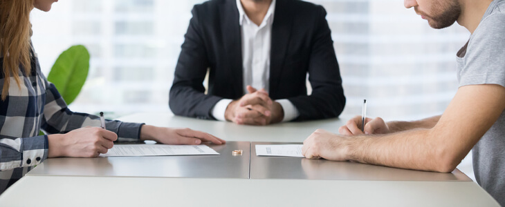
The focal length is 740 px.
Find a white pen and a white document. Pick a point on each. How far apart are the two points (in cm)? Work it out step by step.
White pen: pixel (363, 115), depth ≈ 177.2 cm
White document: pixel (158, 150), depth ≈ 170.7 cm
Offset across the image ≈ 48.8 cm
Depth offset = 177.2 - 170.7 = 6.5 cm
Straight-line distance = sqrt(offset across the image^2 + depth offset^2) = sqrt(48.8^2 + 6.5^2) = 49.2 cm
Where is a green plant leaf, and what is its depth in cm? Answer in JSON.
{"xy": [70, 72], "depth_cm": 265.5}
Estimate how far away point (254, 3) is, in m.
2.615
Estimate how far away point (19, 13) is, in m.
1.716
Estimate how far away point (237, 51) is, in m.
2.616
